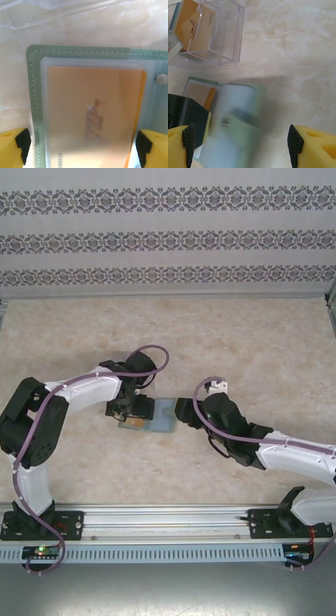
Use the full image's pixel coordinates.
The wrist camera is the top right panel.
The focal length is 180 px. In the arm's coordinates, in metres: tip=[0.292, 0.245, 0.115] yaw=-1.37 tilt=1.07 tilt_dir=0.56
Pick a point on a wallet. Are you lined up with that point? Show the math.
Wallet: at (239, 138)
Spot straight below the gripper: (299, 149)
Error right in the picture ≈ -0.050 m
Error up in the picture ≈ 0.011 m
Picture right, in the arm's axes = (cos(yaw), sin(yaw)) = (cos(-1.37), sin(-1.37)) = (0.199, -0.980)
Picture up, in the arm's axes = (-sin(yaw), cos(yaw)) = (0.980, 0.199)
Move = error right × picture right + error up × picture up = -0.050 × (0.199, -0.980) + 0.011 × (0.980, 0.199) = (0.001, 0.051) m
New position = tip + move = (0.292, 0.245) + (0.001, 0.051) = (0.293, 0.296) m
Length of the move = √(0.001² + 0.051²) = 0.051 m
Lined up (within 0.02 m)? 0.051 ≥ 0.02, so no
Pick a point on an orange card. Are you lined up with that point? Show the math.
Orange card: at (202, 95)
Spot straight below the gripper: (299, 149)
Error right in the picture ≈ -0.114 m
Error up in the picture ≈ 0.072 m
Picture right, in the arm's axes = (cos(yaw), sin(yaw)) = (cos(-1.37), sin(-1.37)) = (0.199, -0.980)
Picture up, in the arm's axes = (-sin(yaw), cos(yaw)) = (0.980, 0.199)
Move = error right × picture right + error up × picture up = -0.114 × (0.199, -0.980) + 0.072 × (0.980, 0.199) = (0.048, 0.126) m
New position = tip + move = (0.292, 0.245) + (0.048, 0.126) = (0.340, 0.371) m
Length of the move = √(0.048² + 0.126²) = 0.135 m
Lined up (within 0.02 m)? 0.135 ≥ 0.02, so no
